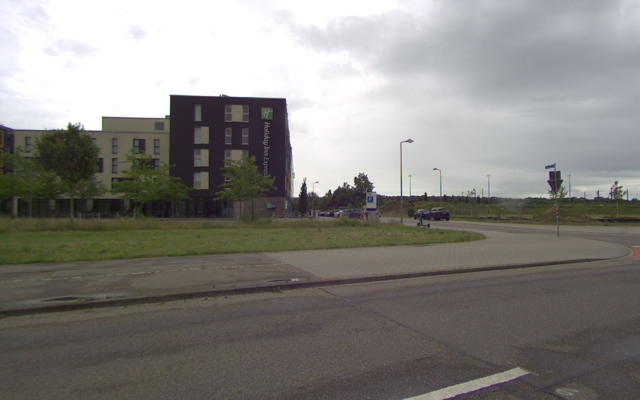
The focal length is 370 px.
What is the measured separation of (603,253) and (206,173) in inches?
1865

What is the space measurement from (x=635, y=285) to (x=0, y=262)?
1283 centimetres

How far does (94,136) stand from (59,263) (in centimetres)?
6052

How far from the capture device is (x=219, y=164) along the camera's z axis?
51206 mm

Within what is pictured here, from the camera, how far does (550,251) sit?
33.7 ft

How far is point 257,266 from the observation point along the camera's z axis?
7.69 meters

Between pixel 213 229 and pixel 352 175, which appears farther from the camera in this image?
pixel 352 175

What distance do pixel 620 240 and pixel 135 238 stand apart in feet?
63.0

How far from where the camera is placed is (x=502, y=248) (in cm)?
1096

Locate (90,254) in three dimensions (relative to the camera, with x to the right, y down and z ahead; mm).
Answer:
(-5708, 1302, 9390)

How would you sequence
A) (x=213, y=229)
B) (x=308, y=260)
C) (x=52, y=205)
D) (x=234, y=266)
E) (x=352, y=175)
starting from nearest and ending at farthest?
(x=234, y=266)
(x=308, y=260)
(x=213, y=229)
(x=352, y=175)
(x=52, y=205)

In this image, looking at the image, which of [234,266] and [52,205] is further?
[52,205]

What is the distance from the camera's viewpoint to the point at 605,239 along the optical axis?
1443 centimetres

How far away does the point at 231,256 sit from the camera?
9348 mm

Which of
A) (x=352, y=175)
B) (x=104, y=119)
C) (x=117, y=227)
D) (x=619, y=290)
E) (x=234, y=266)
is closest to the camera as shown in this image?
(x=619, y=290)

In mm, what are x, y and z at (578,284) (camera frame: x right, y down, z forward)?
(4667, 1462, 6488)

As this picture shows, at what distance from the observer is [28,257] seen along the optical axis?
28.5ft

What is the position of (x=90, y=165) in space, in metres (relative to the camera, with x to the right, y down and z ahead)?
(-13.22, -1.91, 21.83)

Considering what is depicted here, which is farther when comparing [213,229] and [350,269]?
[213,229]

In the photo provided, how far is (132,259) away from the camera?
903 cm

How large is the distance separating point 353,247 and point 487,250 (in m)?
3.80

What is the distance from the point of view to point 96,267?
25.4 ft

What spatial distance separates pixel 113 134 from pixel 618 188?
79538 millimetres
